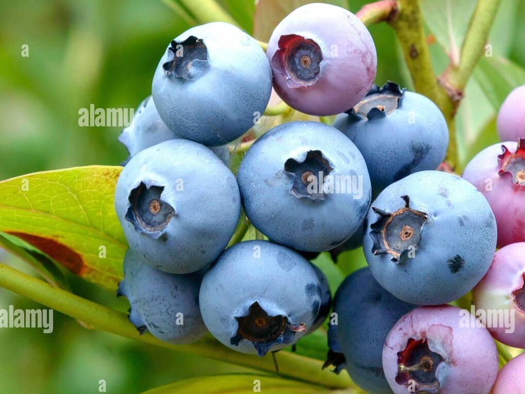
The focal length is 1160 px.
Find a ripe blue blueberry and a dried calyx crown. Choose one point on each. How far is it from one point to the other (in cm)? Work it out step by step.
Ripe blue blueberry: at (304, 186), depth ≈ 13.3 cm
Dried calyx crown: at (264, 329), depth ≈ 13.7 cm
Difference across the image ≈ 1.8 cm
Depth difference = 13.7 - 13.3 = 0.4 cm
Straight-line distance = sqrt(difference across the image^2 + depth difference^2) = sqrt(1.8^2 + 0.4^2) = 1.8 cm
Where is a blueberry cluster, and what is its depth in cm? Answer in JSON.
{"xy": [369, 214], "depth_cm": 13.9}
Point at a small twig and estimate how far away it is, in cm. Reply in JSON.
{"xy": [417, 34], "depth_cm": 15.9}
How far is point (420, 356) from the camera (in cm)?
13.7
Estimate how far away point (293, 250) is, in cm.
13.8
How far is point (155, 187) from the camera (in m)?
0.132
